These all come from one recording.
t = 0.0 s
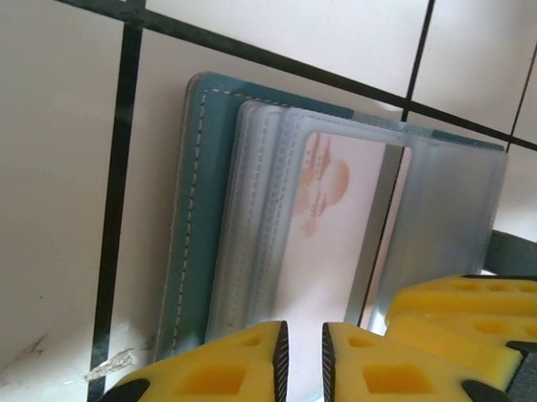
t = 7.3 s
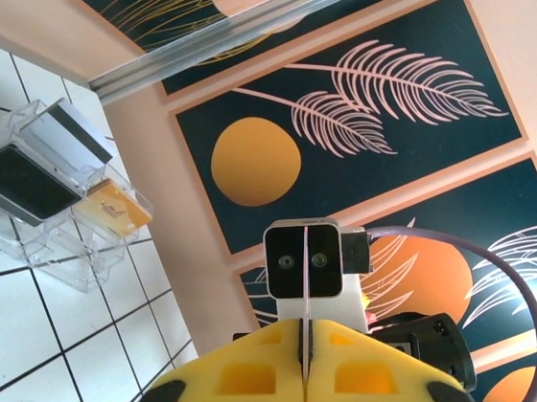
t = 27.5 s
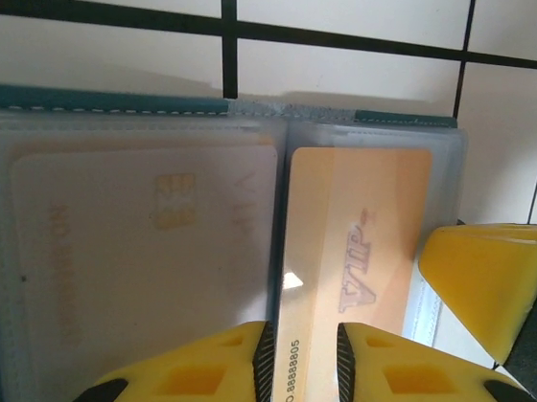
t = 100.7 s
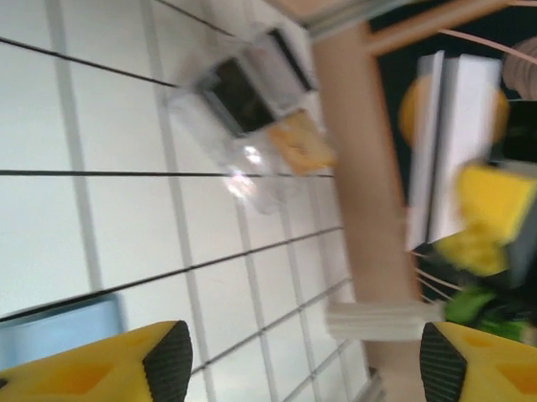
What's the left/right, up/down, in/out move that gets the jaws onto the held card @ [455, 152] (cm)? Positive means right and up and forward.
[7.0, 1.5, 9.9]

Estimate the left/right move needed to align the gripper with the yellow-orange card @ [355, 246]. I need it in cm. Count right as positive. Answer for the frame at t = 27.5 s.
1.5

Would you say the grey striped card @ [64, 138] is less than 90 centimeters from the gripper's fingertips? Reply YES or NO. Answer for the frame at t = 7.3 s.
YES

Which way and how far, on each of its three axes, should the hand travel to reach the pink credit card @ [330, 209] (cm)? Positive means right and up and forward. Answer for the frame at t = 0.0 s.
[0.7, 2.4, 2.5]

